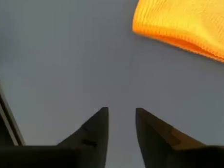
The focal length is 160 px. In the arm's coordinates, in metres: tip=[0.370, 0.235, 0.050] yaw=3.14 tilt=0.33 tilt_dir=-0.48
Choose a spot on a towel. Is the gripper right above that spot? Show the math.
Towel: pixel (202, 26)
Going straight down, the gripper lands at: (130, 97)
Gap right in the image ≈ 0.056 m
Gap up in the image ≈ 0.063 m
Image right, in the arm's axes = (cos(yaw), sin(yaw)) = (cos(3.14), sin(3.14)) = (-1.000, 0.002)
Image up, in the arm's axes = (-sin(yaw), cos(yaw)) = (-0.002, -1.000)
Move = gap right × image right + gap up × image up = 0.056 × (-1.000, 0.002) + 0.063 × (-0.002, -1.000) = (-0.056, -0.063) m
New position = tip + move = (0.370, 0.235) + (-0.056, -0.063) = (0.314, 0.172) m
Distance to move = √((-0.056)² + (-0.063)²) = 0.084 m
Lined up (within 0.02 m)? 0.084 ≥ 0.02, so no
